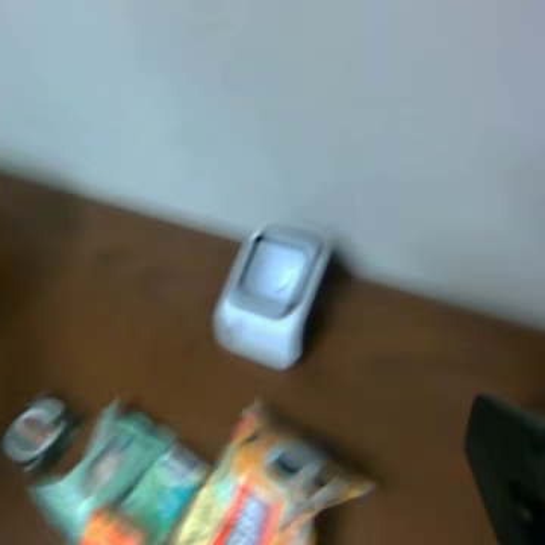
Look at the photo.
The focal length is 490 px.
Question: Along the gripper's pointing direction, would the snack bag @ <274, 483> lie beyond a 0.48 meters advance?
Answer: no

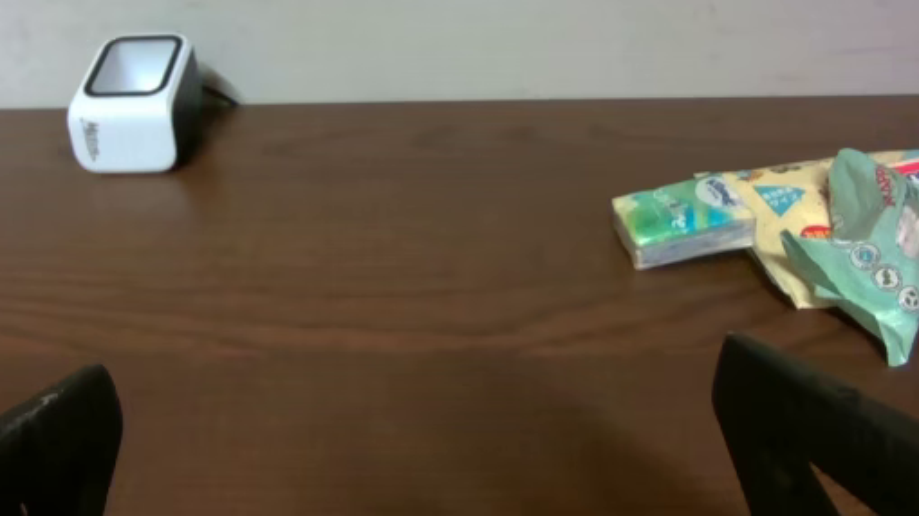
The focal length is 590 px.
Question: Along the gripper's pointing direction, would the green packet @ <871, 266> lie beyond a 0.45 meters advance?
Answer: no

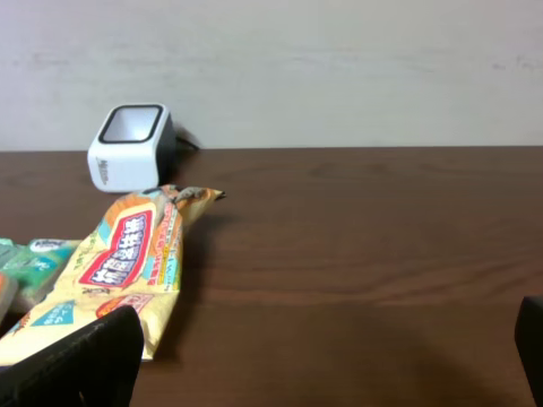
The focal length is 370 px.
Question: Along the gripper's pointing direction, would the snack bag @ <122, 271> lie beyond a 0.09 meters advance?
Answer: yes

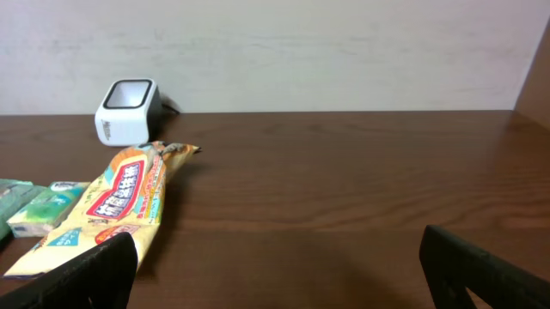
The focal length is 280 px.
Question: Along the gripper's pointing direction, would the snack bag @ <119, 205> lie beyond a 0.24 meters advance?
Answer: no

